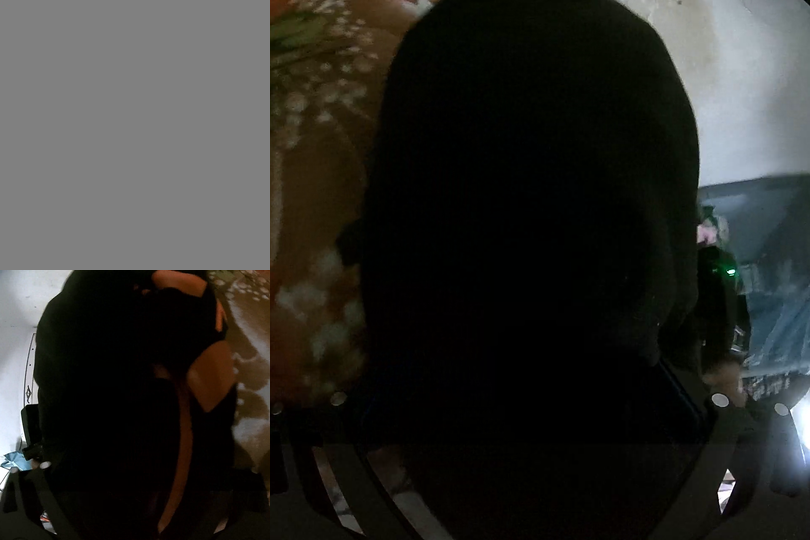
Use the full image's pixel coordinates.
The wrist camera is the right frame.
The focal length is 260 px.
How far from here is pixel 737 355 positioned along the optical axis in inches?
7.46

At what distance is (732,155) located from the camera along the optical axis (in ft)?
2.588

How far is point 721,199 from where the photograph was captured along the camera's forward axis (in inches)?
41.44

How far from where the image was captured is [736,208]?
1085mm

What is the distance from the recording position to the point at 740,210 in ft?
3.561

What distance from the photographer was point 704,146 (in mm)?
784

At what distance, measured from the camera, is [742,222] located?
45.72 inches

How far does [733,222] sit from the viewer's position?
1181 mm

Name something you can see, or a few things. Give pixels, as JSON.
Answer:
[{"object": "black garment", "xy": [525, 197]}, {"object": "white wall", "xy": [755, 79]}, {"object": "floral blanket", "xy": [271, 207]}, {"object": "grey-blue bin", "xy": [777, 232]}]

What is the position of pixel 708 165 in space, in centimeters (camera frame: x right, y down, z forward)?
(74.3, -45.9, 88.7)
